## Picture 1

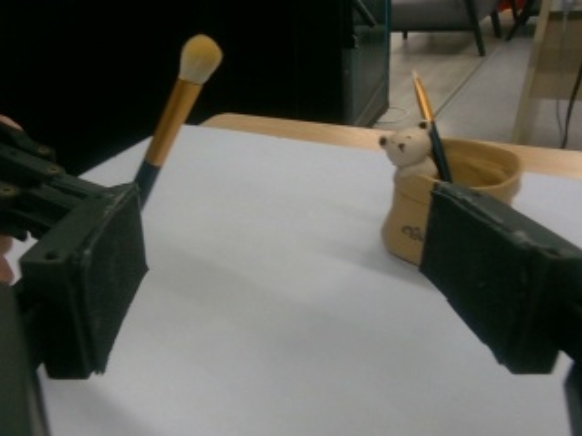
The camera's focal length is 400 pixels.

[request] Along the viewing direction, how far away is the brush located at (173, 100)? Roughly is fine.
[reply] about 131mm
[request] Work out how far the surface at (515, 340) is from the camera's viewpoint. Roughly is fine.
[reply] about 81mm
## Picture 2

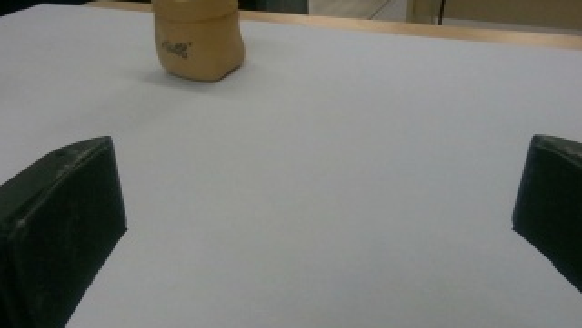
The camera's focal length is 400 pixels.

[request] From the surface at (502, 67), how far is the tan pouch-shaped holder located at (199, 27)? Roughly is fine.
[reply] about 271mm
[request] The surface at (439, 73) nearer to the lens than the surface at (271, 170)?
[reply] no
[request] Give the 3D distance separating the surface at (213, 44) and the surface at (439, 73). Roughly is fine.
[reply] about 204mm
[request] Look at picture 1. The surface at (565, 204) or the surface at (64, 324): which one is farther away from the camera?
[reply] the surface at (565, 204)
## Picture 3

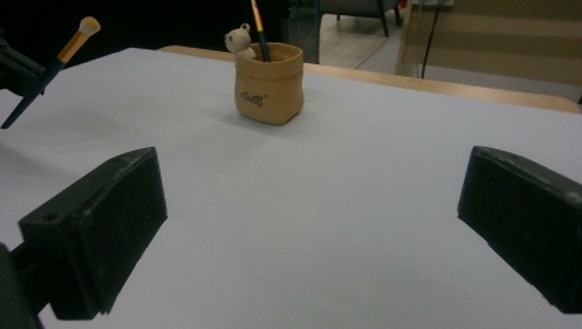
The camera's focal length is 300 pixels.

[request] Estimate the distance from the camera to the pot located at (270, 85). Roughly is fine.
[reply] about 328mm
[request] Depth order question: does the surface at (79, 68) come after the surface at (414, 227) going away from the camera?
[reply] yes
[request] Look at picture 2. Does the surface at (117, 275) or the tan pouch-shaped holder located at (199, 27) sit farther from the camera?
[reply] the tan pouch-shaped holder located at (199, 27)
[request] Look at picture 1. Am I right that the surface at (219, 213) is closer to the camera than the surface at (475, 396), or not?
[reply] no
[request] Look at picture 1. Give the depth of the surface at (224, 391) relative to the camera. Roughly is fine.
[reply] about 236mm
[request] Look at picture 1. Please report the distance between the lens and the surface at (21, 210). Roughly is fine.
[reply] about 153mm
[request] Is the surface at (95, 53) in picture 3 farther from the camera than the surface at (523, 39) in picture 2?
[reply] yes
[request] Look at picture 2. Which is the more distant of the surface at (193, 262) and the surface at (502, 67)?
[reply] the surface at (502, 67)
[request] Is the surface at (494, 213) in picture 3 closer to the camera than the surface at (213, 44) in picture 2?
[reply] yes
